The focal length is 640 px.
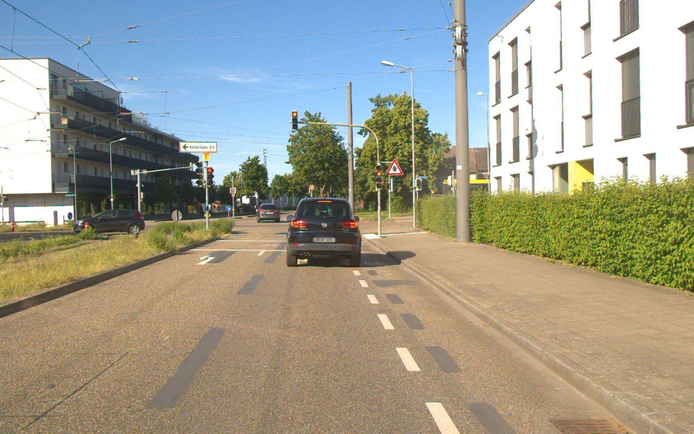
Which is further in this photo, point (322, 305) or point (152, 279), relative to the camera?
point (152, 279)

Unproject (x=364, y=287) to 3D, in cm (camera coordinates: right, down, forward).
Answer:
(32, 123, 1177)

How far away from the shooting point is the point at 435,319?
858 centimetres

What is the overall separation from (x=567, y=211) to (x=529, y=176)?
13.5 meters

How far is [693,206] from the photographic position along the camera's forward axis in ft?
29.8

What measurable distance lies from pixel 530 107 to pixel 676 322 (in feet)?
67.7

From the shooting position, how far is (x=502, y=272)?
1283 cm

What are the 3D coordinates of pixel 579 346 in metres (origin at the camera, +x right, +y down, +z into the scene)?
(2.31, 1.23, 6.34)

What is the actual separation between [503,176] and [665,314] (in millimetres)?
22909

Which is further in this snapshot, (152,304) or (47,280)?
(47,280)

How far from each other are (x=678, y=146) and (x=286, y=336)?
12.6 m

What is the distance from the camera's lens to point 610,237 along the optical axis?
38.5 ft

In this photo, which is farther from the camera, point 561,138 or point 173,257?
point 561,138

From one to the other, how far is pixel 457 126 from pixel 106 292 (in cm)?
1440

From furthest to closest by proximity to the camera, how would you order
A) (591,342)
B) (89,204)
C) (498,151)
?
1. (89,204)
2. (498,151)
3. (591,342)

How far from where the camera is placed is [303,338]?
7350 mm

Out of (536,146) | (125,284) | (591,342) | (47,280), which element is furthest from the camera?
(536,146)

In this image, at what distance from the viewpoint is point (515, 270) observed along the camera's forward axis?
515 inches

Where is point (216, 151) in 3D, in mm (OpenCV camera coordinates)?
(-6235, -2988, 30497)

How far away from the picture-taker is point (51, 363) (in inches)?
242

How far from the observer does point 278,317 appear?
8.73 metres

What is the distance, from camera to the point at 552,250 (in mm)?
15187

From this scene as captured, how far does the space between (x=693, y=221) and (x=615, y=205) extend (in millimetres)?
2300
